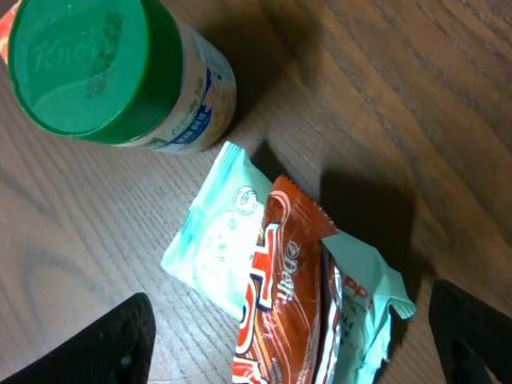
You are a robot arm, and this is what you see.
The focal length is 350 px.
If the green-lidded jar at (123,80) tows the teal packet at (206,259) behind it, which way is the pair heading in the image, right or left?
left
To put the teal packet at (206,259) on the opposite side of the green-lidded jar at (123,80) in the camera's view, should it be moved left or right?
left
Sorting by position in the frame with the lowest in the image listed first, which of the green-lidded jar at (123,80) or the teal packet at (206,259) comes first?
the teal packet
